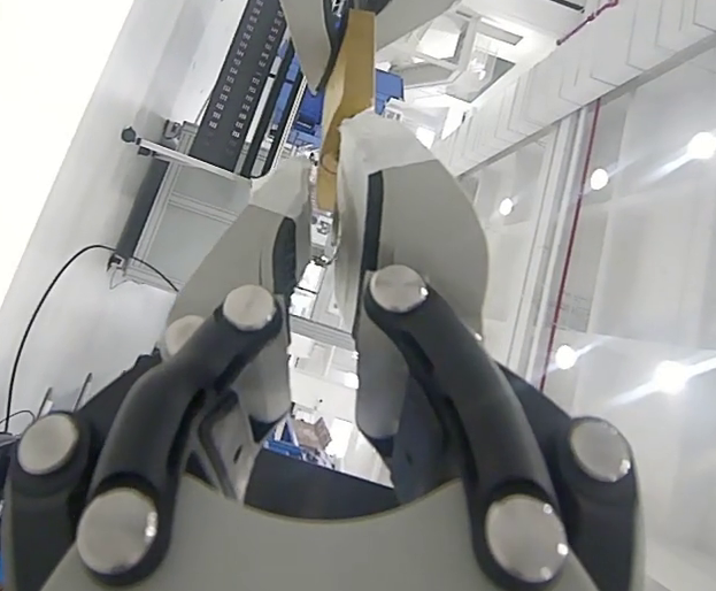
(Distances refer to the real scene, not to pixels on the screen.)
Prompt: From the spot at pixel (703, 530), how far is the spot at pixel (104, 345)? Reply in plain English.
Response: Straight line: 3.60 m.

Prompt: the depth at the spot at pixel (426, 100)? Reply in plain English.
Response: Its depth is about 6.28 m.

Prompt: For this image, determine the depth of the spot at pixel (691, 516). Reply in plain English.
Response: Its depth is about 3.06 m.

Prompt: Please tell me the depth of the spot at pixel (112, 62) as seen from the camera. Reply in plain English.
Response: I'd say 2.11 m.

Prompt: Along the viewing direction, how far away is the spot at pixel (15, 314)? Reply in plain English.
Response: It's 2.20 m away.

